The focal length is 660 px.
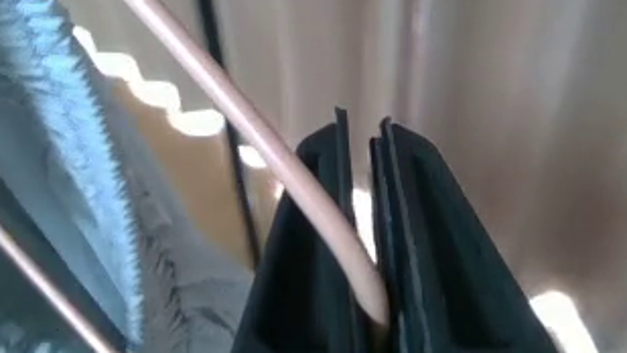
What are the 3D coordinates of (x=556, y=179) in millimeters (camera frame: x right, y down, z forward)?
(338, 5, 907)

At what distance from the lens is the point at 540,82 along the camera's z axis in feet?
2.615

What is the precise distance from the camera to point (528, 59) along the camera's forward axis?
2.570ft

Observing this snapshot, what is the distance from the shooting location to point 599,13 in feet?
2.286

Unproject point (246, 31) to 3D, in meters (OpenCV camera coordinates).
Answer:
(-0.105, -0.233, 1.063)

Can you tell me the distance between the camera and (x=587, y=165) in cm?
86.6

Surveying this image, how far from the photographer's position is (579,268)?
1018 millimetres

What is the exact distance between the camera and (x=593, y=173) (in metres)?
0.865

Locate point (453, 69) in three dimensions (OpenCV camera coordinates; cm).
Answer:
(19.1, -14.3, 88.8)

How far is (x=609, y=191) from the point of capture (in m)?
0.867

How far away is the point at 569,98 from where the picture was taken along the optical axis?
2.635 ft

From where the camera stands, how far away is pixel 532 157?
0.901 m
